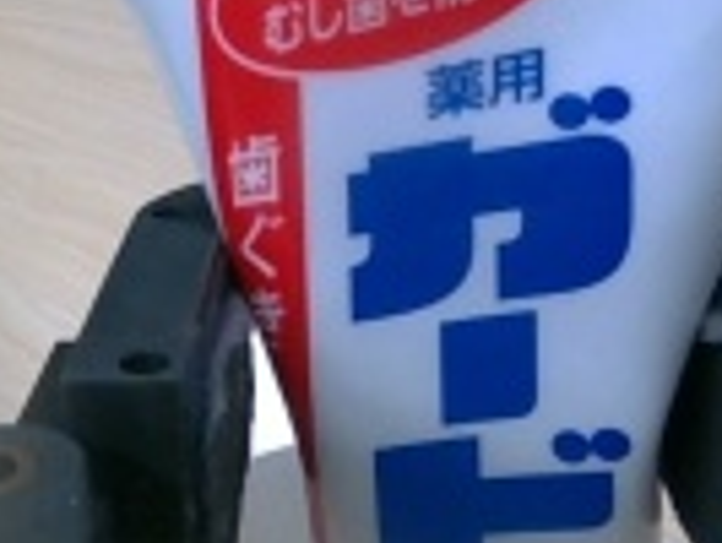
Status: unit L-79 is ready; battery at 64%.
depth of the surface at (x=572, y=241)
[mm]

76 millimeters

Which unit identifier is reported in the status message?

L-79

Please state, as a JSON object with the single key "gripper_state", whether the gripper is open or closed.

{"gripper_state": "open"}

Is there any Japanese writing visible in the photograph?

Yes, there is.

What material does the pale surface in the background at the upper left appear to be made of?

It appears to be made of light-coloured wood or a wood-effect laminate.

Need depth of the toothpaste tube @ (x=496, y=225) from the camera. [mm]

75 millimeters

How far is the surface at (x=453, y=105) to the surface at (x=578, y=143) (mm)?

8 millimeters

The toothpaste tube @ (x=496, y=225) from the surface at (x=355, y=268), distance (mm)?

10 millimeters

